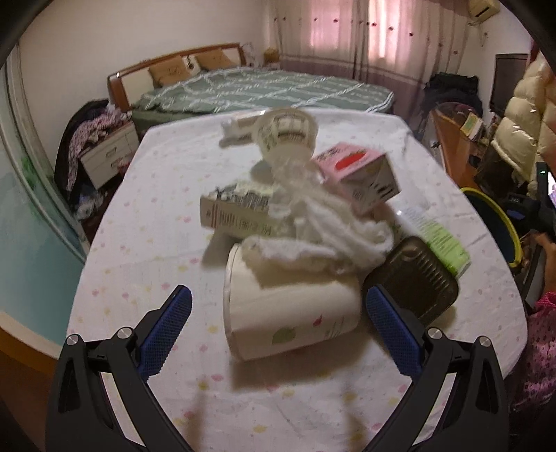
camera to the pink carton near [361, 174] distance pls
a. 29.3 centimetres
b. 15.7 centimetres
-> b
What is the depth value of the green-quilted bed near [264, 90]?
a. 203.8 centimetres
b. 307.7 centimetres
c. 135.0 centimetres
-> c
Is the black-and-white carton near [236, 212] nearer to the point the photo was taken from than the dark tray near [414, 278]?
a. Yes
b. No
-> b
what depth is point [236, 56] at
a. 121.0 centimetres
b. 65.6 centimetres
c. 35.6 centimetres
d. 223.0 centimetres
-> d
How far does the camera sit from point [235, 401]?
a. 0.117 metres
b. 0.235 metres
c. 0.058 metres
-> a
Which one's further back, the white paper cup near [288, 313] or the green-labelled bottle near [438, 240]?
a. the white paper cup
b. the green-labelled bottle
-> b
